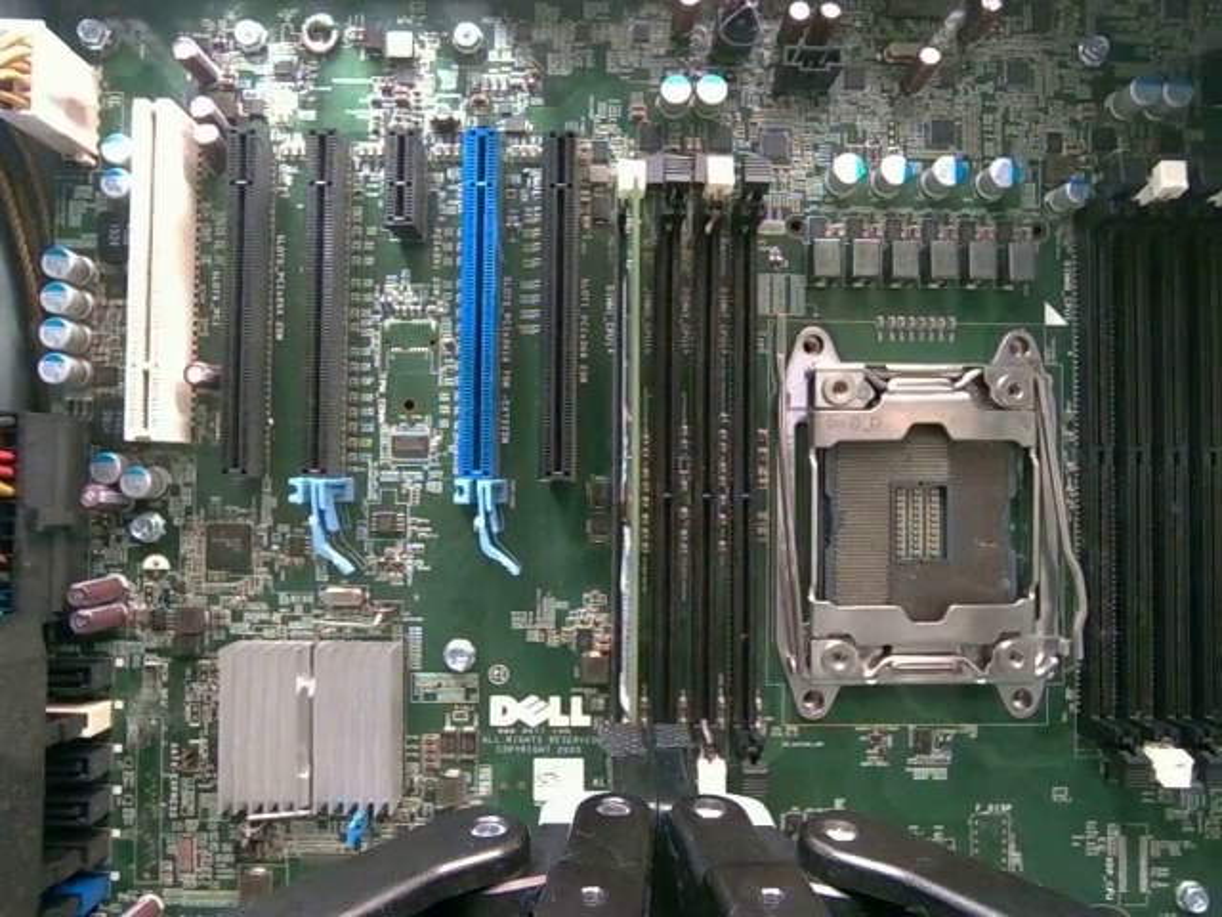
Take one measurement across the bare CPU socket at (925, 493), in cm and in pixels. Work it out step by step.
Physical span ≈ 8.4 cm
Opposite edges: (925, 365), (925, 682)
Span in the image = 682 - 365 = 317 px
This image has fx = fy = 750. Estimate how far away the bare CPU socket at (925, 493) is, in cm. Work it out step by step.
Distance = focal length · physical span / span in the image = 750 · 8.4 / 317 = 19.9 cm
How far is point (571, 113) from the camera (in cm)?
20.4
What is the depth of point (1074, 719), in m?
0.20
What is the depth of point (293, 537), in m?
0.20
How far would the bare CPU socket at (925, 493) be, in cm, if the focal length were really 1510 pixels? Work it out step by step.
Distance = focal length · physical span / span in the image = 1510 · 8.4 / 317 = 40.0 cm
